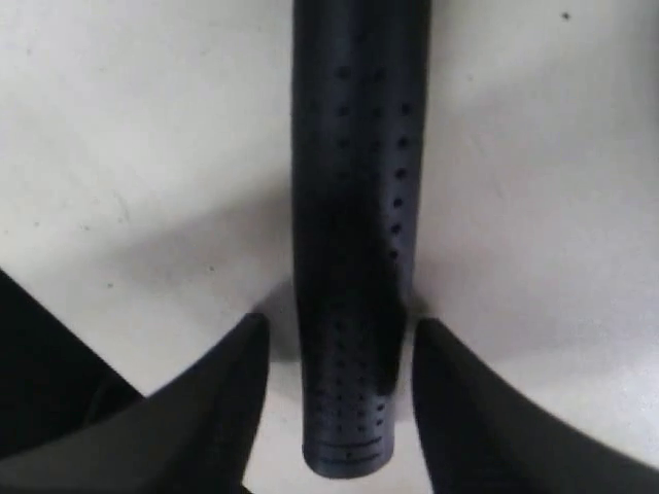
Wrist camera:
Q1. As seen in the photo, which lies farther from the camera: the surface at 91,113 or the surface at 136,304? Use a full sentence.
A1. Ranking the surface at 91,113 and the surface at 136,304 by depth, the farther comes out as the surface at 136,304.

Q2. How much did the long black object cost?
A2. Can't tell from the photo

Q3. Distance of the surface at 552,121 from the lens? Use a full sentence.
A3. From the lens, the surface at 552,121 is about 9.6 cm away.

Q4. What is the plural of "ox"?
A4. Oxen

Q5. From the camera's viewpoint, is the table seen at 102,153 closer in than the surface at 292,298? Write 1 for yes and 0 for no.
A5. 1

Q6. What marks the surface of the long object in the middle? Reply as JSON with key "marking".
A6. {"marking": "rows of small dark dots"}

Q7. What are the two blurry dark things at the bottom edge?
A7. Gripper fingers

